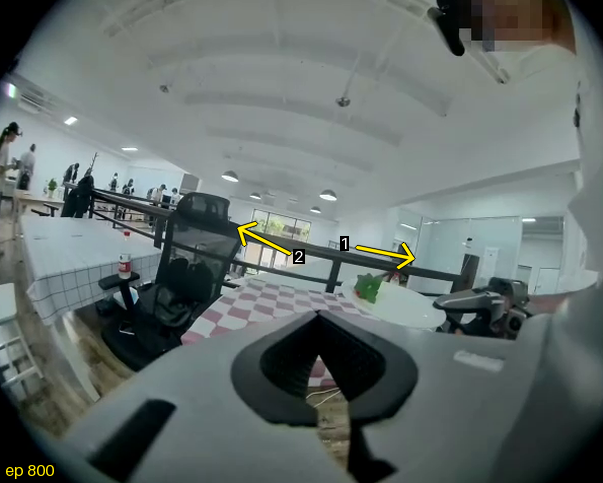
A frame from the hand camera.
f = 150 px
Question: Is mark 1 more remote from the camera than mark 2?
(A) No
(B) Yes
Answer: B

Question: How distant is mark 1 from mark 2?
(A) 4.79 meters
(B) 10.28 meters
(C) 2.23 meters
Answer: A

